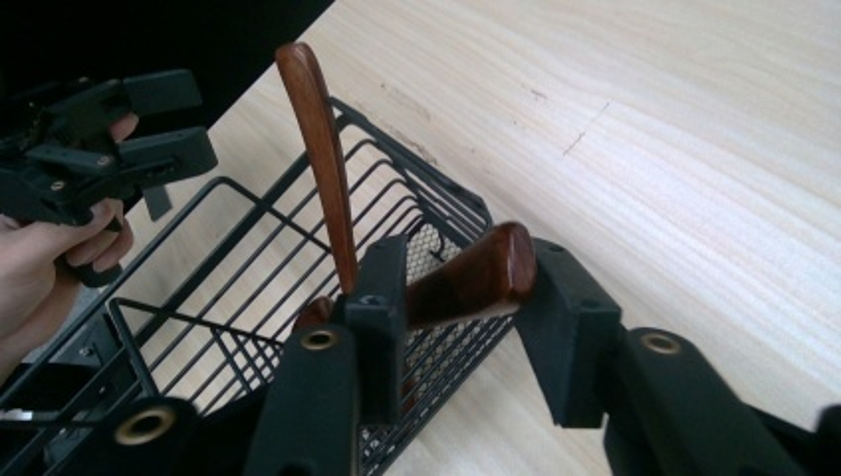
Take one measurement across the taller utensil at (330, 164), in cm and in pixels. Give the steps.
Physical size ≈ 1.2 cm
Edge pixels: (312, 169), (343, 161)
Size in pixels = √((343 - 312)² + (169 - 161)²) = 32 px
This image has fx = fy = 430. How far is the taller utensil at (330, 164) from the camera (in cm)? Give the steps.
Depth = focal length · physical size / size in pixels = 430 · 1.2 / 32 = 16.1 cm
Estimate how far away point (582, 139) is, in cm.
27.2
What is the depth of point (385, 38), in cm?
36.2
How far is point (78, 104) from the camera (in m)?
0.254
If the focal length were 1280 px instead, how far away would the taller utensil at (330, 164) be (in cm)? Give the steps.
Depth = focal length · physical size / size in pixels = 1280 · 1.2 / 32 = 48.0 cm
